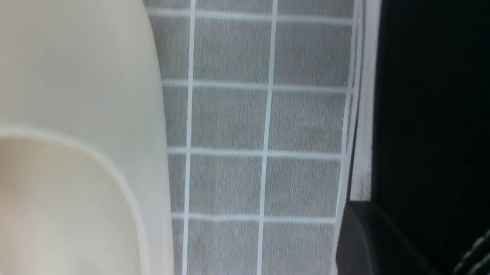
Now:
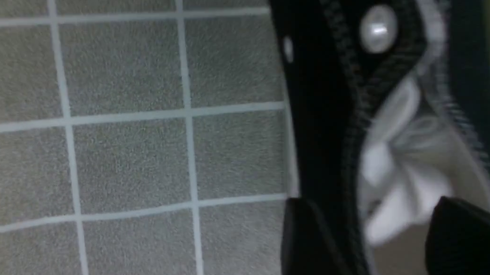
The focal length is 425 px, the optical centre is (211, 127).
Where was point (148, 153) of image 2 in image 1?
[315, 181]
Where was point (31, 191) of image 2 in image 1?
[236, 196]
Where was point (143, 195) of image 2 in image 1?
[307, 209]
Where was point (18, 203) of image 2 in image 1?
[226, 202]
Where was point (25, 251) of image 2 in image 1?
[225, 236]
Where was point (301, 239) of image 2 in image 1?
on the gripper
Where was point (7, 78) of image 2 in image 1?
[234, 120]
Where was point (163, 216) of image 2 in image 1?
[318, 226]
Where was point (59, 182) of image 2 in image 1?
[254, 193]
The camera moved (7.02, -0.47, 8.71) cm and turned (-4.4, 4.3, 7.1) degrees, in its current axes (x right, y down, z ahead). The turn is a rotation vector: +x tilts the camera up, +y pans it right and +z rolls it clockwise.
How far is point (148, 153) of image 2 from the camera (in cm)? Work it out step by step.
Same point in image 1: (315, 181)
Lens distortion: small
Corrected for the turn = (315, 181) rotated by (4.4, -4.3, -7.1) degrees = (285, 137)
Shift in x = 285 − 148 = 137 px
Pixels from centre = 285 − 211 = 74 px
Depth = (focal length × move right − pixels from centre × move ahead) / shift = (425 × 7.02 − 74 × 8.71) / 137 = (2983.5 − 644.54) / 137 = 2338.96 / 137 = 17.1 cm
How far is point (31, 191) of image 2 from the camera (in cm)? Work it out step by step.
Same point in image 1: (236, 196)
Lens distortion: small
Corrected for the turn = (236, 196) rotated by (4.4, -4.3, -7.1) degrees = (210, 161)
Shift in x = 210 − 31 = 179 px
Pixels from centre = 210 − 211 = -1 px
Depth = (focal length × move right − pixels from centre × move ahead) / shift = (425 × 7.02 − (-1) × 8.71) / 179 = (2983.5 − (-8.71)) / 179 = 2992.21 / 179 = 16.7 cm
